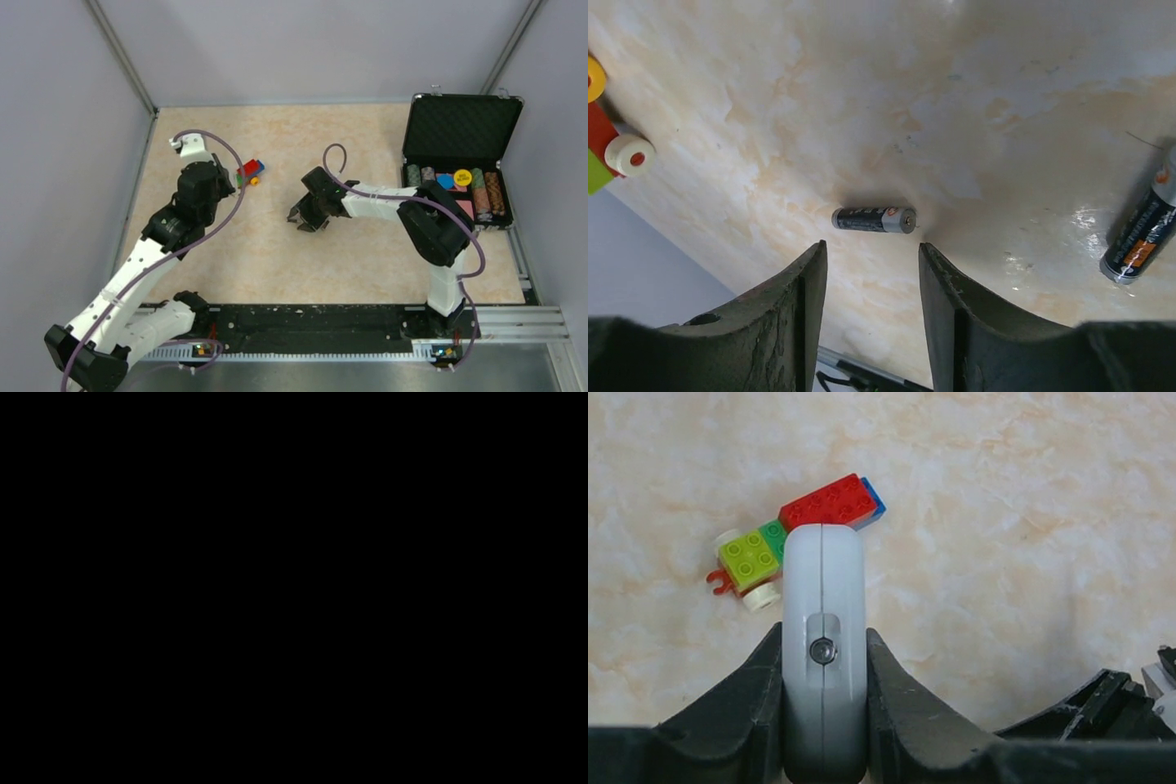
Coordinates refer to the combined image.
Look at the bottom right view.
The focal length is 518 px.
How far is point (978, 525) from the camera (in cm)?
46.5
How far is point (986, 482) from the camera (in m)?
0.482
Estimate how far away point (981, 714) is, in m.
0.410
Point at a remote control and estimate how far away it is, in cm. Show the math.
Location: (822, 574)
Opposite edges: (782, 657), (865, 656)
Size in the image = sqrt((865 - 782)^2 + (657 - 656)^2) = 83 px
Actual size ≈ 1.7 cm
Depth = focal length * actual size / size in the image = 518 * 1.7 / 83 = 10.6 cm
